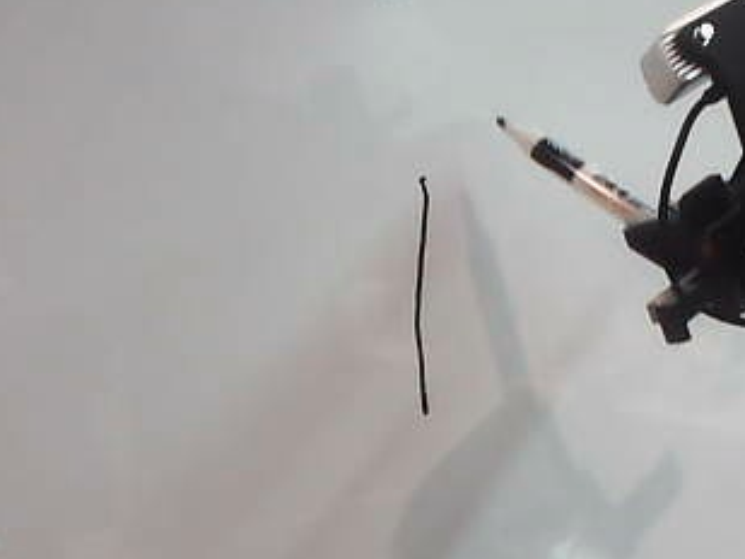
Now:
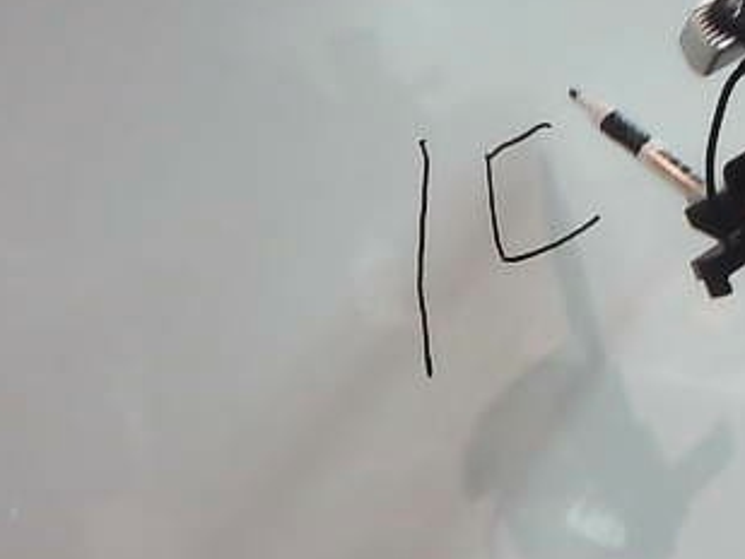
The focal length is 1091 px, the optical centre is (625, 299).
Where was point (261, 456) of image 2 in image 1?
[244, 487]
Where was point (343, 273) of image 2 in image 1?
[330, 303]
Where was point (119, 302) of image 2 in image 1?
[104, 330]
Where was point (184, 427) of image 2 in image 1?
[166, 457]
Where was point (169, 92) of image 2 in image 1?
[160, 121]
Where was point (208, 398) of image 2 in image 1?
[191, 428]
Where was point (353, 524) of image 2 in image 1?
[335, 556]
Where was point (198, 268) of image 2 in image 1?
[185, 297]
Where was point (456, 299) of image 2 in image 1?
[444, 331]
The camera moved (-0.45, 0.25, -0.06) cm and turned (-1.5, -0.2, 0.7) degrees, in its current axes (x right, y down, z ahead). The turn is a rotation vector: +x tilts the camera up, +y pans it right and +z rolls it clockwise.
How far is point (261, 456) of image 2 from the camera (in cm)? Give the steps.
In image 1: (244, 487)
Lens distortion: small
Without the rotation = (244, 487) rotated by (1.5, 0.2, -0.7) degrees = (252, 462)
Parallax in x = 252 - 261 = -9 px, too small to triangulate
Depth by eye: about 55.3 cm
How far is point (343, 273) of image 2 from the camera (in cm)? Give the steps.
In image 1: (330, 303)
Lens distortion: small
Without the rotation = (330, 303) rotated by (1.5, 0.2, -0.7) degrees = (334, 278)
Parallax in x = 334 - 343 = -9 px, too small to triangulate
Depth by eye: about 56.7 cm
